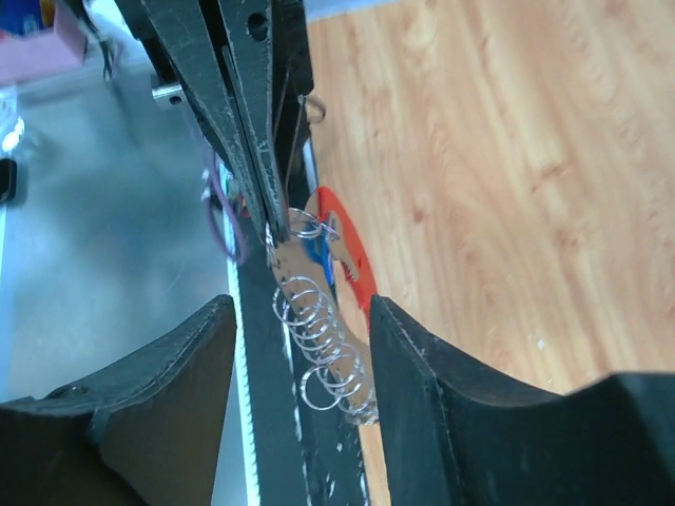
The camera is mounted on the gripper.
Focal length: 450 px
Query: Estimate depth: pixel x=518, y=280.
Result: In this image, the depth of pixel x=518, y=280 is roughly 53.4 cm.
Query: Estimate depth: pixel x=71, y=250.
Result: In this image, the depth of pixel x=71, y=250 is roughly 60.8 cm.
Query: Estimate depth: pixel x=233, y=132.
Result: In this image, the depth of pixel x=233, y=132 is roughly 17.0 cm.
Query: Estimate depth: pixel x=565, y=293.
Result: In this image, the depth of pixel x=565, y=293 is roughly 52.5 cm.
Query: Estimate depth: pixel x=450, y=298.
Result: In this image, the depth of pixel x=450, y=298 is roughly 53.6 cm.
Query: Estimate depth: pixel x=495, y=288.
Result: In this image, the depth of pixel x=495, y=288 is roughly 53.4 cm.
